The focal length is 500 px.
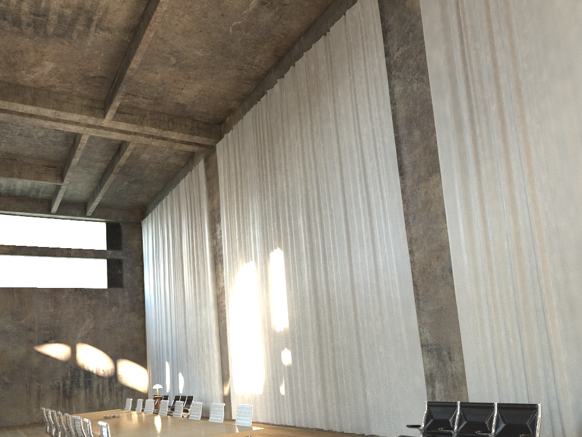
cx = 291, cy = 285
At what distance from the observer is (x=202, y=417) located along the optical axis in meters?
16.9

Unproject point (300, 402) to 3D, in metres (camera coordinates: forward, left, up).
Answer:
(11.66, -0.23, -2.72)

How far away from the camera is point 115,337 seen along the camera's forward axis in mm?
22475

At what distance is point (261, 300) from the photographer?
43.8ft

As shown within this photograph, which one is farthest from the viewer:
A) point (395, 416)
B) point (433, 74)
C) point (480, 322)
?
point (395, 416)

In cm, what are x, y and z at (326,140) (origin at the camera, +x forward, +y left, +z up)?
(1088, -77, 316)

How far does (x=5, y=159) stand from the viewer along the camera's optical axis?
17416mm

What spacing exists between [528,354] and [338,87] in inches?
267

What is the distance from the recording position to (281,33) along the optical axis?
1200 cm

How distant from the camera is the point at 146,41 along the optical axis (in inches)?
435

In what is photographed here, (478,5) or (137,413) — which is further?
(137,413)

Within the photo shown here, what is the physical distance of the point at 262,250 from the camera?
43.4 feet

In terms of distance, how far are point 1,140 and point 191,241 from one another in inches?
266

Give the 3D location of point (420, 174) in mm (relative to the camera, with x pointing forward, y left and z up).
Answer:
(8804, -2279, 1967)

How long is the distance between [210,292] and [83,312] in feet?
28.3

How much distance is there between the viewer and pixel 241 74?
1353 cm

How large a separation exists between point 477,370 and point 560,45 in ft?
15.1

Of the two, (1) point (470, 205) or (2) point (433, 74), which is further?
(2) point (433, 74)

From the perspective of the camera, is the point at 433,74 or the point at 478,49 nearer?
the point at 478,49

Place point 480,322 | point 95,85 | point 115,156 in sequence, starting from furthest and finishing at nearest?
1. point 115,156
2. point 95,85
3. point 480,322

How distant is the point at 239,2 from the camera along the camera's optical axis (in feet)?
35.6

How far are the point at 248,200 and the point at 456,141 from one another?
727 centimetres

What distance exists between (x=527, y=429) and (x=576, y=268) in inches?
83.2
